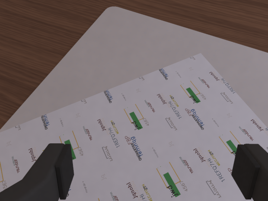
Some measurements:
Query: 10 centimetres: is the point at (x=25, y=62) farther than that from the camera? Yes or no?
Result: Yes.
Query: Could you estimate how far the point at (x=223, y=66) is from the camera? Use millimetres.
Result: ~309 millimetres.
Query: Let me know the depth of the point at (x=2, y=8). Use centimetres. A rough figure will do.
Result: ~38 centimetres.
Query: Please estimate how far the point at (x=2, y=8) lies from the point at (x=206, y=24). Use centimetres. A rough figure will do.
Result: ~33 centimetres.
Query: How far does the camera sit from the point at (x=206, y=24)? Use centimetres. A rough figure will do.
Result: ~36 centimetres.
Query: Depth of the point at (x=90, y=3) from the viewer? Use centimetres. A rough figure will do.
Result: ~39 centimetres.
